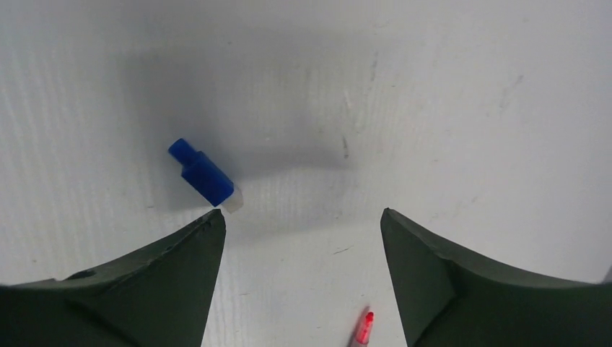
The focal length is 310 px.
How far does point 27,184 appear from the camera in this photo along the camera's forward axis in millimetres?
137

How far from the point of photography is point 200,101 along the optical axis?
5.59 inches

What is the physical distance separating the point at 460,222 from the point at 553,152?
0.08 m

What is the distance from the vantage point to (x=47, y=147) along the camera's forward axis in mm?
133

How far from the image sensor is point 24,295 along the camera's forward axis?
0.04 meters

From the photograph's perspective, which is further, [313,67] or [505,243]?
[505,243]

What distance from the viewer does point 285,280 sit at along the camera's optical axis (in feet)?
0.66

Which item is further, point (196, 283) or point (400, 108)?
point (400, 108)

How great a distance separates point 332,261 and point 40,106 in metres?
0.17

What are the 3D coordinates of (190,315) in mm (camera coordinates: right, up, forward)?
(-39, -46, 103)

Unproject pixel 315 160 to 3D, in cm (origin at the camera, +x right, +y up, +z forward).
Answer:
(0.5, 0.8, 17.0)

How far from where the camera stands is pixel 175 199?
0.517 ft

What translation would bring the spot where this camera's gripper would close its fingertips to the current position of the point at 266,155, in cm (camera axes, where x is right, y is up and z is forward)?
(-1.9, 2.9, 1.2)

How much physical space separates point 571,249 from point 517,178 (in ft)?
0.40

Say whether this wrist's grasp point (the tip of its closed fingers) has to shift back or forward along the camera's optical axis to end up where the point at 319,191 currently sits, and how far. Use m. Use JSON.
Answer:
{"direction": "forward", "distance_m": 0.029}

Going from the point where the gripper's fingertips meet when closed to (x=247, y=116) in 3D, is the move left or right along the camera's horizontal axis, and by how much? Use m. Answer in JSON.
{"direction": "left", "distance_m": 0.027}

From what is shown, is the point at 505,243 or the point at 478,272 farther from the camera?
the point at 505,243

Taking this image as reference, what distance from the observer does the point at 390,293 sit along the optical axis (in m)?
0.23

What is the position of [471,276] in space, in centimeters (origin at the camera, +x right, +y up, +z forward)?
(3.7, -2.2, 7.0)

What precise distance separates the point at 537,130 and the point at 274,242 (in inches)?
7.37

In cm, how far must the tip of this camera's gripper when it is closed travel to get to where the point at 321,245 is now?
5.4

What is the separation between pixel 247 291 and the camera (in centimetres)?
19.5

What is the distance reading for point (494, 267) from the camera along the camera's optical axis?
0.08 meters

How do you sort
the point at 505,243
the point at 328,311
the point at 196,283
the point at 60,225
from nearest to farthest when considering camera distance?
1. the point at 196,283
2. the point at 60,225
3. the point at 328,311
4. the point at 505,243

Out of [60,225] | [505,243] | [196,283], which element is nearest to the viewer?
[196,283]

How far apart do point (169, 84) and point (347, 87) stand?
0.275ft

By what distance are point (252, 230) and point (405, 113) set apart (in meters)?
0.11
